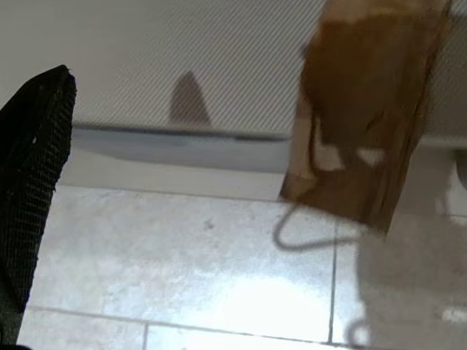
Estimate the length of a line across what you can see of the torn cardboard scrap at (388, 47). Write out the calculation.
Real size ≈ 4.1 cm
Edge pixels: (319, 26), (433, 61)
Apparent size = √((433 − 319)² + (61 − 26)²) = 119 px
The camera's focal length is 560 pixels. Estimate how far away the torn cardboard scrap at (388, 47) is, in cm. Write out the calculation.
Depth = focal length × real size / apparent size = 560 × 4.1 / 119 = 19.3 cm
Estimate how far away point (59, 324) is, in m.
0.64
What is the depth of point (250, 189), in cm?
62.6
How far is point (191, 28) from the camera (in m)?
0.21
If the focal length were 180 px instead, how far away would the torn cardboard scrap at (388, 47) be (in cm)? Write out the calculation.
Depth = focal length × real size / apparent size = 180 × 4.1 / 119 = 6.2 cm
